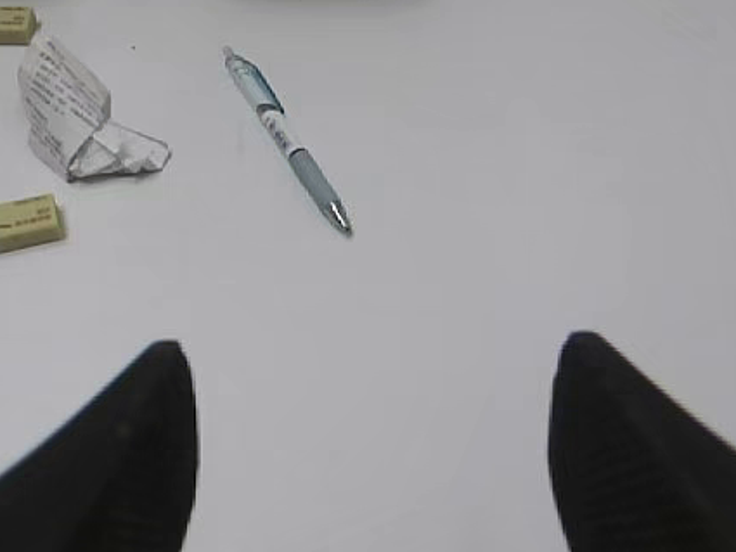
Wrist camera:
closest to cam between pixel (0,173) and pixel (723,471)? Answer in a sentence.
Pixel (723,471) is the nearer one.
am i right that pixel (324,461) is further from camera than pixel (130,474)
yes
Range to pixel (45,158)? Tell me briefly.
Close to 43.6 cm.
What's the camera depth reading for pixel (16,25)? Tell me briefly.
48.2 cm from the camera.
